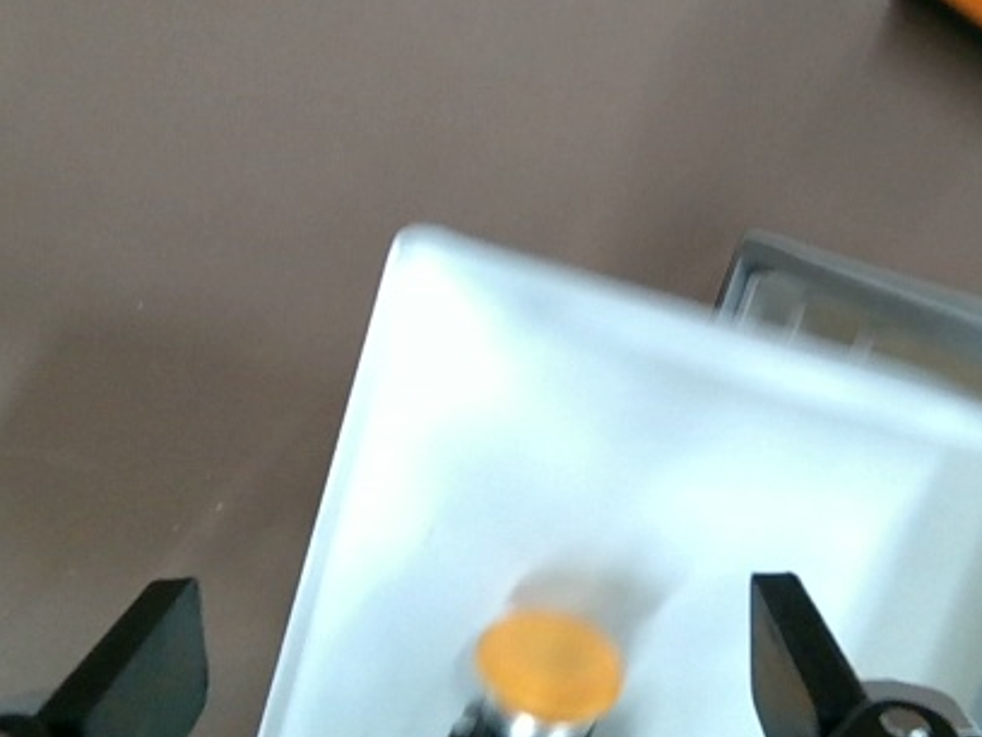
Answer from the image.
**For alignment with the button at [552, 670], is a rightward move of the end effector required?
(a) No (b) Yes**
b

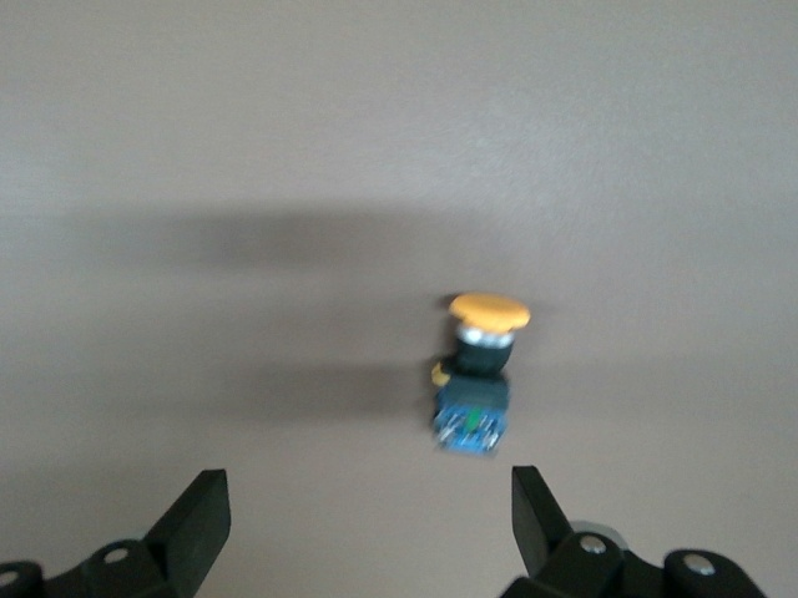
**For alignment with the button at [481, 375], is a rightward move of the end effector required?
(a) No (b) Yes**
b

